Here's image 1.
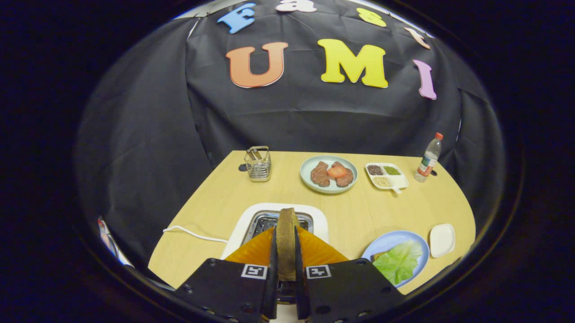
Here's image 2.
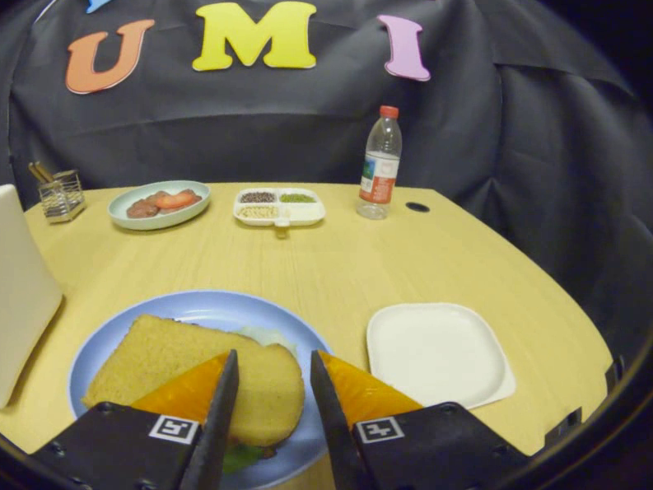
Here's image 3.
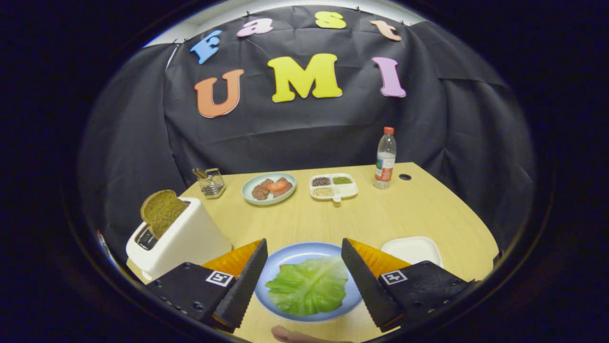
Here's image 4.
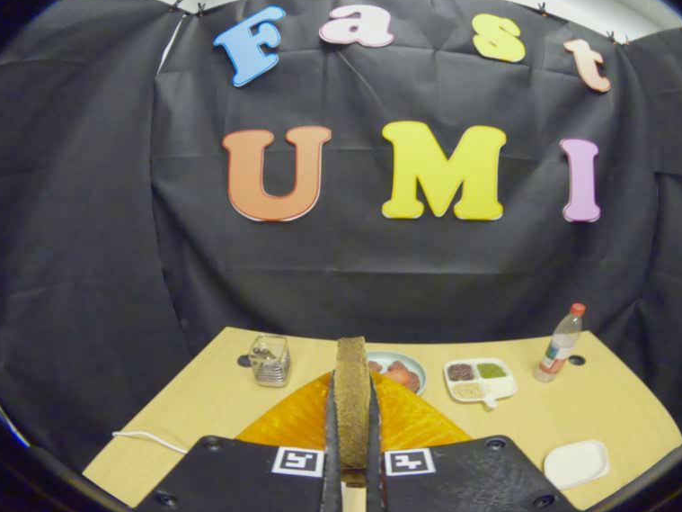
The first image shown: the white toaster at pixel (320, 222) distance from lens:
0.171 m.
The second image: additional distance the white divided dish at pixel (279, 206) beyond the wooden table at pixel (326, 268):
0.134 m.
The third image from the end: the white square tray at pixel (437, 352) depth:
0.219 m.
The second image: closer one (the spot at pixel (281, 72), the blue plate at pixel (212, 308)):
The blue plate at pixel (212, 308).
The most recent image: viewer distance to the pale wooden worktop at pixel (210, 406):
0.481 m.
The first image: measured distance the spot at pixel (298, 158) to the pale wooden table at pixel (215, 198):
0.393 m.
